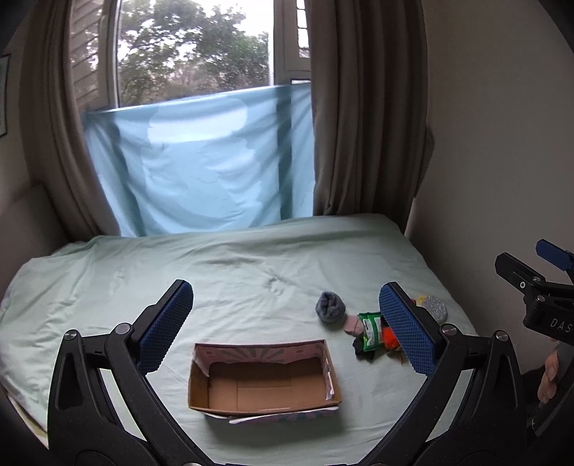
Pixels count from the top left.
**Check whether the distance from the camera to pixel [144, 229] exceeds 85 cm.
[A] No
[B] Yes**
B

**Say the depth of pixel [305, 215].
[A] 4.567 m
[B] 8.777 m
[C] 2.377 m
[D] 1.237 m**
D

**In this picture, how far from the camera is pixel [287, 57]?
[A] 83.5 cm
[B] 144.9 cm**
A

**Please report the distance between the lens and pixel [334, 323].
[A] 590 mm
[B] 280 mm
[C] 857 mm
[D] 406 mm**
A

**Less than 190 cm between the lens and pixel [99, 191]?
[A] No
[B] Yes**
B

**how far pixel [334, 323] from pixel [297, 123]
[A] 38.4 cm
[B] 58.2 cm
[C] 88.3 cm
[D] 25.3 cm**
C

